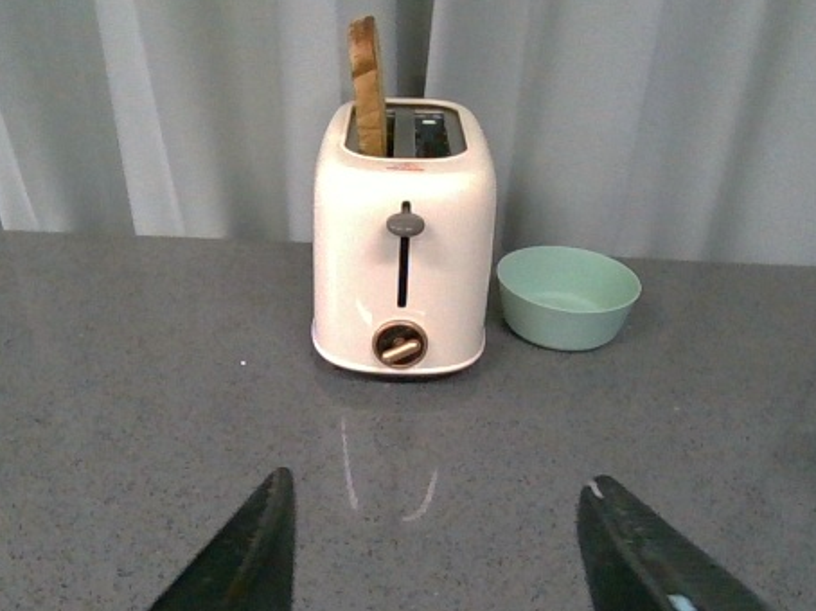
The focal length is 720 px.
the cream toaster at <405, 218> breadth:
0.12 meters
